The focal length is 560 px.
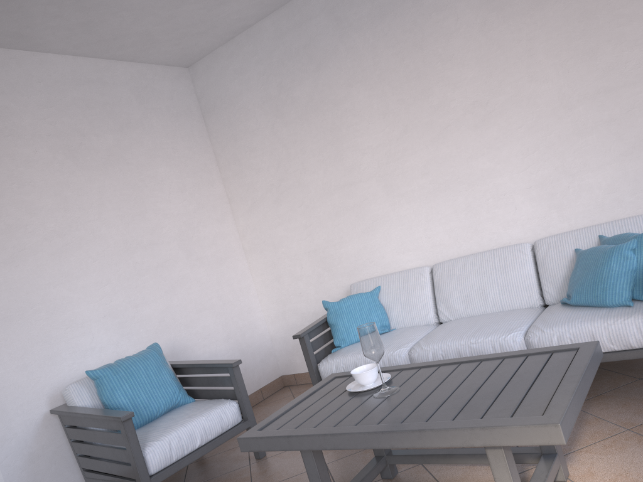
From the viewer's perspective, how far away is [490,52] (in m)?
3.41

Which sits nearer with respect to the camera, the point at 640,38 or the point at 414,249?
the point at 640,38

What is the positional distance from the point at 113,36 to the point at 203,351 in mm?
2355

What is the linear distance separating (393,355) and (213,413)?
3.52 ft

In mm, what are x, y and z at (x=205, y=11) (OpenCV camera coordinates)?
(-812, -1609, 3905)

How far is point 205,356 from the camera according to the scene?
4.25 meters

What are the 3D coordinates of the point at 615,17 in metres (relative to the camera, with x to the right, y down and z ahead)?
(1.60, -1.21, 3.02)

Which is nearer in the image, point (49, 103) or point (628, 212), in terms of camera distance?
point (628, 212)

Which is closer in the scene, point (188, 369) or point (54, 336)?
point (54, 336)

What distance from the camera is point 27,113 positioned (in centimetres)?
359

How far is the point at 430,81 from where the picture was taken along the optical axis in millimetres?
3659

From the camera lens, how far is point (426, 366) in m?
2.43

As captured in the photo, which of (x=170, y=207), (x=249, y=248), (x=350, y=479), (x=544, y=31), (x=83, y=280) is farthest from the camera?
(x=249, y=248)

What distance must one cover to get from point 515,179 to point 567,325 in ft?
3.65

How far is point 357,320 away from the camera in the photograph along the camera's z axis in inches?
145

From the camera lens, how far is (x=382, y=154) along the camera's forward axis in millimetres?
3945

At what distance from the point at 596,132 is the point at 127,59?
335cm

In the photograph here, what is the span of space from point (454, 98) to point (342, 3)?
42.7 inches

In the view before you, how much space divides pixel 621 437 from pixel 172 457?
2.11 metres

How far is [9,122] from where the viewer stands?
348 cm

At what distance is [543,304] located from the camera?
127 inches

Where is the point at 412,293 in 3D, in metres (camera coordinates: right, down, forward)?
(0.60, 0.35, 3.71)

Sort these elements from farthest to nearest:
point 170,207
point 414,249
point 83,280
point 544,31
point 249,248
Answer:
1. point 249,248
2. point 170,207
3. point 414,249
4. point 83,280
5. point 544,31
